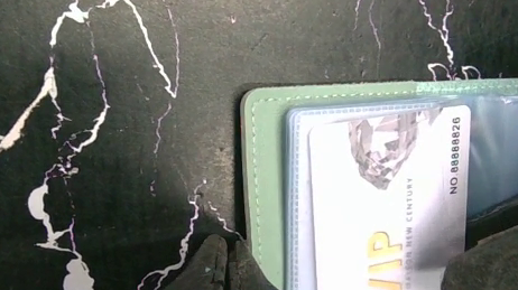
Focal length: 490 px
<question>how far ahead along the gripper direction is the white VIP credit card at pixel (389, 159)
In millimeters, please. Format: JSON</question>
<answer>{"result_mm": 20}</answer>
<question>does the gripper's pointing line pass within 30 mm of the white VIP credit card at pixel (389, 159)
Format: JSON</question>
<answer>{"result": false}</answer>
